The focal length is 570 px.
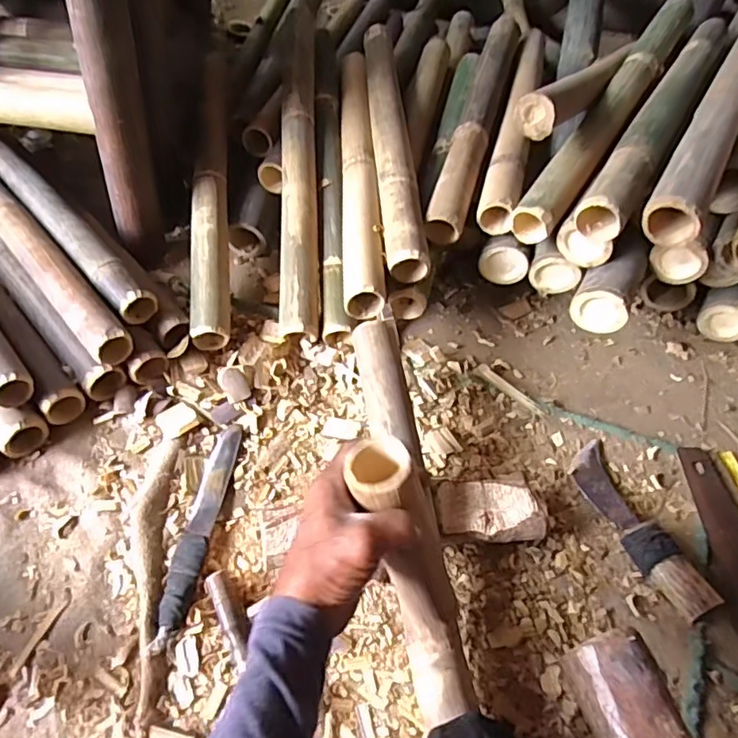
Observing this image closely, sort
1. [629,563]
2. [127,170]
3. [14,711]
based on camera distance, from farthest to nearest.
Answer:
1. [127,170]
2. [629,563]
3. [14,711]

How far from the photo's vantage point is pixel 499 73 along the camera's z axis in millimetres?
989

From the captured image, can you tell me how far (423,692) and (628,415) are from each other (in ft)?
1.575

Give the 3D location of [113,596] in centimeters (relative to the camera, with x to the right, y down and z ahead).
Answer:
(-28.7, 25.5, 64.2)

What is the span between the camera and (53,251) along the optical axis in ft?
2.706

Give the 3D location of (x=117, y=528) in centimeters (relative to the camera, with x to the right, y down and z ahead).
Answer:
(-30.2, 19.1, 68.7)

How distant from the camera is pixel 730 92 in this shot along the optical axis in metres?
0.795

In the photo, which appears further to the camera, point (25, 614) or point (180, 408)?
point (180, 408)

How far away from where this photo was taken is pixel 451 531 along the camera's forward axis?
25.64 inches

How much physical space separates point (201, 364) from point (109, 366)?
120 mm

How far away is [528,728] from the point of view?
57.9cm

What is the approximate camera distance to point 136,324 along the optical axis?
0.806m

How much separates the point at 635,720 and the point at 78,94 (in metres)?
1.009

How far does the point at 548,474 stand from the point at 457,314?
294 millimetres

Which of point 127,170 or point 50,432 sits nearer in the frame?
point 50,432

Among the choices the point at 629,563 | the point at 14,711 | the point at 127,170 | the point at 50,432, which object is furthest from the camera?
the point at 127,170

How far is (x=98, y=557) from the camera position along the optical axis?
0.668 meters

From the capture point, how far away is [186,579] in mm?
638

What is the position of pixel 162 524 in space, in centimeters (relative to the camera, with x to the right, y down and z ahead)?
(-24.9, 18.7, 68.9)

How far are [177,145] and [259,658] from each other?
947mm

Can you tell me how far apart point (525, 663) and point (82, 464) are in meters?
0.583

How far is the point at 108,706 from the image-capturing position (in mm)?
576
